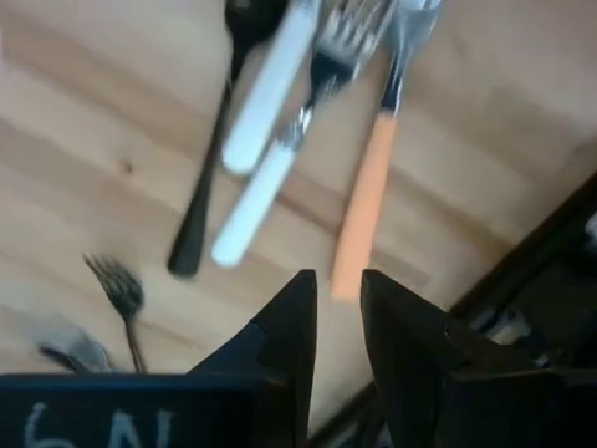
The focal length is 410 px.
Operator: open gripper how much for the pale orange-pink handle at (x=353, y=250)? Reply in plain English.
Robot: I'd estimate 17 mm.
